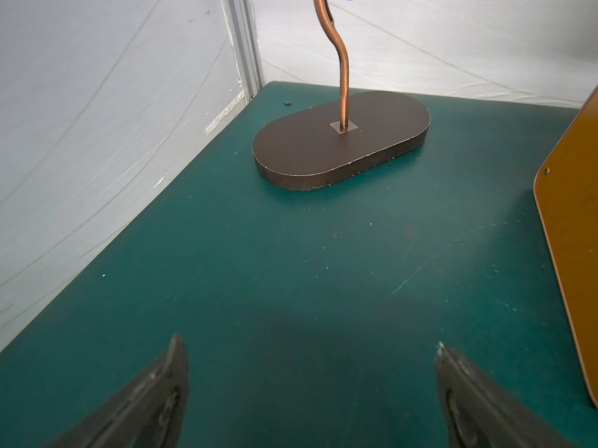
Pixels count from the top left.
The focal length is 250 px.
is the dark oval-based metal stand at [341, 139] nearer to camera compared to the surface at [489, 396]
no
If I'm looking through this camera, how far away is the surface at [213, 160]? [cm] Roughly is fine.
It's 30 cm away.
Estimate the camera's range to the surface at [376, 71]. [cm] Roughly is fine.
Depth: 39 cm.
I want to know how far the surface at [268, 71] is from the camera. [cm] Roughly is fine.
The camera is 46 cm from the surface at [268, 71].
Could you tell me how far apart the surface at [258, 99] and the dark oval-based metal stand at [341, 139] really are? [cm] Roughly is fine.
It's about 19 cm.
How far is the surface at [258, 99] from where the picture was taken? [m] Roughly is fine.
0.40 m from the camera.
